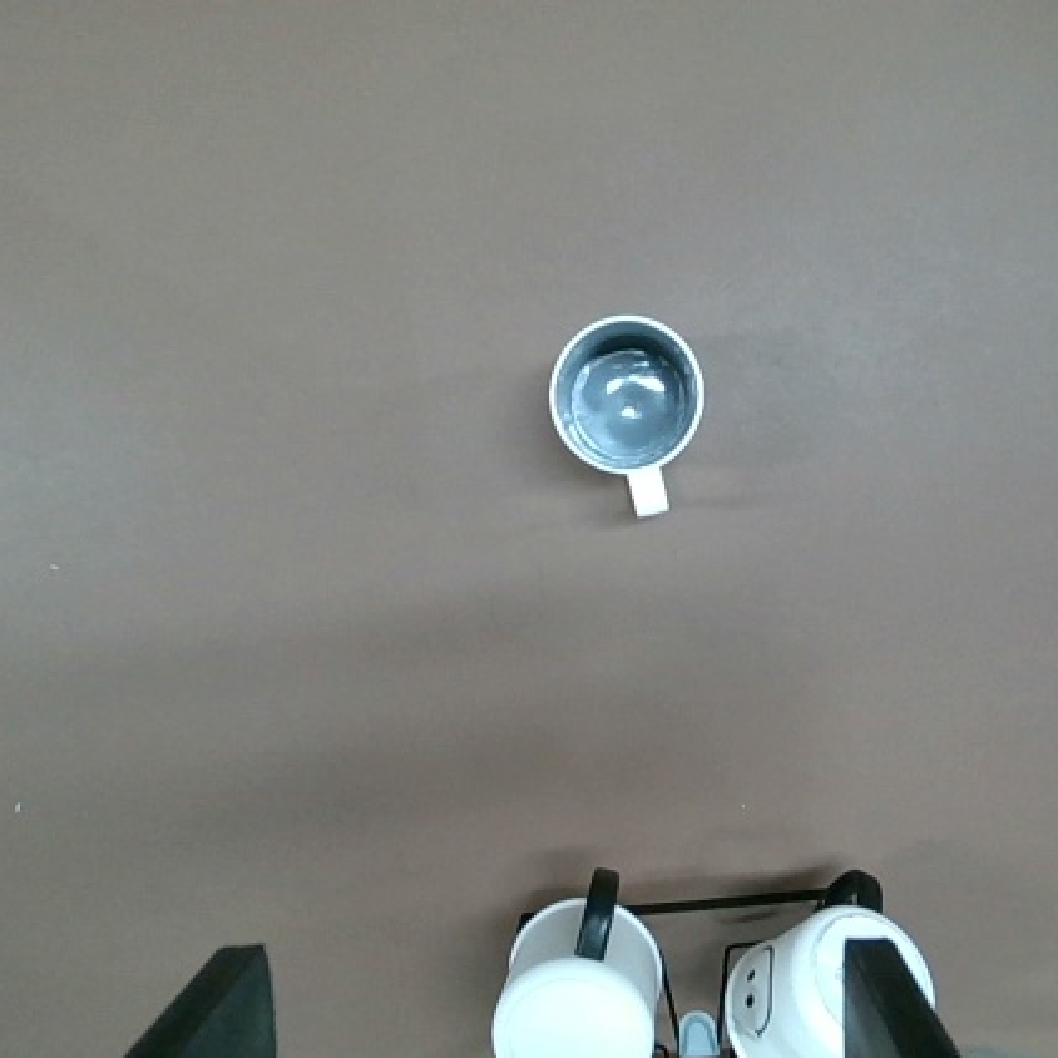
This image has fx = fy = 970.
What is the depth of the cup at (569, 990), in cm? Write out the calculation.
Physical size ~ 8.1 cm
Edges: (508, 983), (657, 1001)
Size in pixels = sqrt((657 - 508)**2 + (1001 - 983)**2) = 150 px
Depth = focal length * physical size / size in pixels = 970 * 8.1 / 150 = 52.4 cm
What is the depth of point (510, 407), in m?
0.612
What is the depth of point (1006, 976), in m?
0.660
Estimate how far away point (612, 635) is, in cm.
63.2
